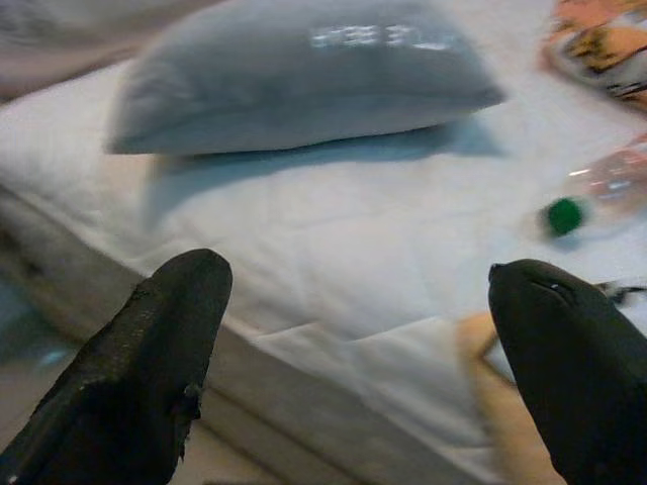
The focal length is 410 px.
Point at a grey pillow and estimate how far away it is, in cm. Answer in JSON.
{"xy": [294, 76], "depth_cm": 38.9}
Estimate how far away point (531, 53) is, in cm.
65.8
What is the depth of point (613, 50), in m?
0.49
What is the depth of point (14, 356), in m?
0.96
